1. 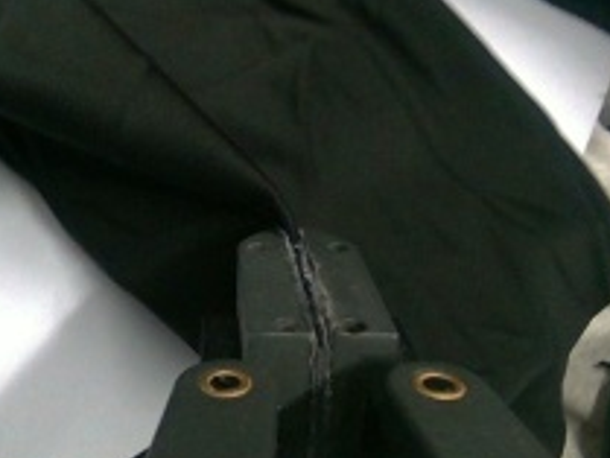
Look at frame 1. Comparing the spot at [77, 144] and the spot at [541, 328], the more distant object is the spot at [541, 328].
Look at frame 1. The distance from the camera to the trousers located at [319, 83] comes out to 18.2 centimetres.
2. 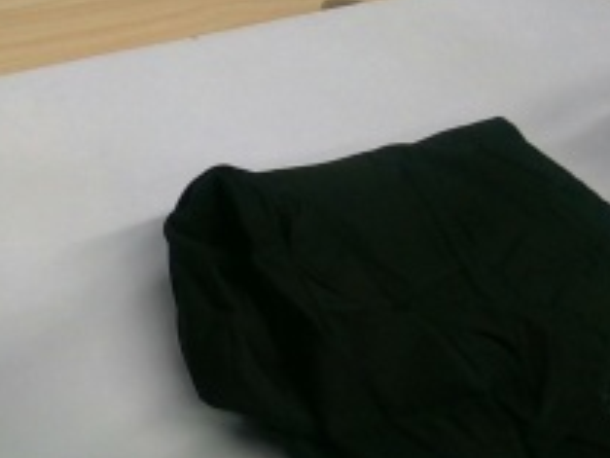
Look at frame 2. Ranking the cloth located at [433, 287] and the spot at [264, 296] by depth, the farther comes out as the cloth located at [433, 287].
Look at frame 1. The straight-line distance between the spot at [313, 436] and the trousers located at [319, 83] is 12.0 centimetres.
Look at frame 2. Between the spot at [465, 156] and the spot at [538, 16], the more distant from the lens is the spot at [538, 16].
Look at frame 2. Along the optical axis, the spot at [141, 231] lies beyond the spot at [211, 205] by 3.5 centimetres.
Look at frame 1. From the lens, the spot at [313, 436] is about 8.3 centimetres away.
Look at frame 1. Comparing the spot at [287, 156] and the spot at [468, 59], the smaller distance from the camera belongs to the spot at [287, 156].
